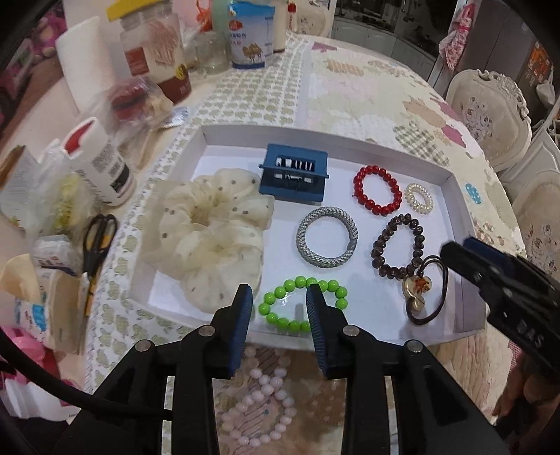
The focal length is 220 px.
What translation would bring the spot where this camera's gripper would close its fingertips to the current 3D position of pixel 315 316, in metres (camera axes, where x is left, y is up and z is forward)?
(-0.017, -0.003, -0.036)

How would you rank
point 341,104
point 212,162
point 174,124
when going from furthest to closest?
1. point 341,104
2. point 174,124
3. point 212,162

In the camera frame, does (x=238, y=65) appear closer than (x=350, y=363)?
No

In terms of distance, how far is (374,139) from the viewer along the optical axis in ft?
0.903

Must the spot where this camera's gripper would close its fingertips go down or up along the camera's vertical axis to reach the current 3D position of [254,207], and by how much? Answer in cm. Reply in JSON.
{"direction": "up", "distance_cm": 5.8}

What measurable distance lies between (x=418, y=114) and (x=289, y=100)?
0.285 metres

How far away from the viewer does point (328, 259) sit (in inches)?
7.22

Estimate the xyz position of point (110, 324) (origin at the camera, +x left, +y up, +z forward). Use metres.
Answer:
(0.167, -0.087, 0.149)

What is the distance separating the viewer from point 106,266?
0.171m

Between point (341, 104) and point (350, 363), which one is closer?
point (350, 363)

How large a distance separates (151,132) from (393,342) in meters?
0.393

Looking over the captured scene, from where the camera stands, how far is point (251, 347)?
0.155 meters

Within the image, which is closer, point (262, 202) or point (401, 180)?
point (262, 202)

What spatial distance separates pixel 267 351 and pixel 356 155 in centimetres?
23.0

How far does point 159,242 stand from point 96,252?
0.355 ft

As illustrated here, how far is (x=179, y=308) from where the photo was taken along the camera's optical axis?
16.5cm

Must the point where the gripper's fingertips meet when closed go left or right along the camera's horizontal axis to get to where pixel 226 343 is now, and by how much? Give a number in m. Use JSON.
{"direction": "left", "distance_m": 0.020}

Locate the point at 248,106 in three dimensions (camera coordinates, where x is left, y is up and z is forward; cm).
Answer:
(5.0, 20.6, 29.7)

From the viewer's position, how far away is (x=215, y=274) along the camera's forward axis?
6.05 inches

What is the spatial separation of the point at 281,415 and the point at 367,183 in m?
0.251

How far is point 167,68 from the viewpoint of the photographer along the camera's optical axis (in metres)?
0.243

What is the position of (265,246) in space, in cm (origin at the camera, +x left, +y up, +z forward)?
(1.3, -1.0, 19.2)

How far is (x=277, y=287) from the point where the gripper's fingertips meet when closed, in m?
0.041

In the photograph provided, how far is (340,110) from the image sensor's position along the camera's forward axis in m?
0.303

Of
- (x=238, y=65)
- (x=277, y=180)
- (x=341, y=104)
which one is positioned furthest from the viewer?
(x=238, y=65)

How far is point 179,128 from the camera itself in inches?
10.70

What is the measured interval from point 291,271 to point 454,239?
8.44 inches
